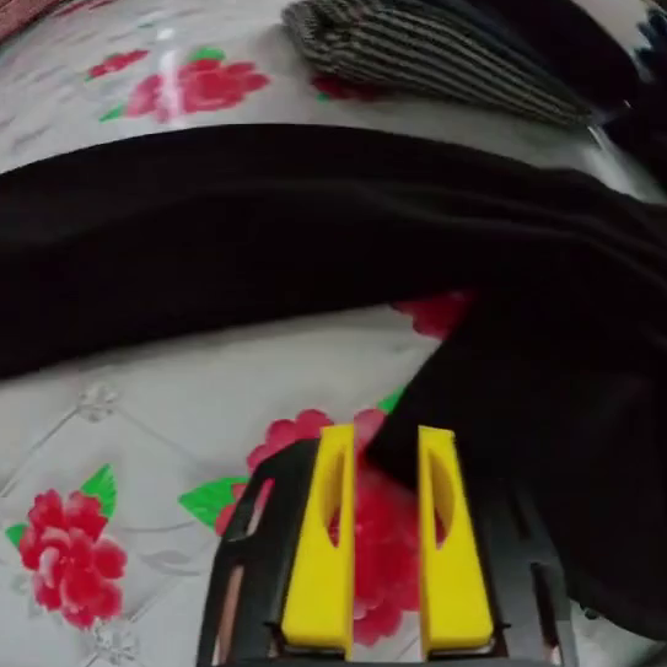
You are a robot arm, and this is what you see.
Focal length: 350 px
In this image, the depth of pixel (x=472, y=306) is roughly 20.9 centimeters.
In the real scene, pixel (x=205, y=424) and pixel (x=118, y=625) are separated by 12.6 centimeters, point to point.
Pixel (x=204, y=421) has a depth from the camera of 17.7 centimeters.
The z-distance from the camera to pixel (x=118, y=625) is 12.4 centimeters.
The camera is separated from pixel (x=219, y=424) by 17.7 centimeters.
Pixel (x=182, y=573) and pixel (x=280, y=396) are 10.9 centimeters apart.
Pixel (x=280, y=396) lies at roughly 18.6 centimeters from the camera.
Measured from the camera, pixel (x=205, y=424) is 17.6 centimeters away.
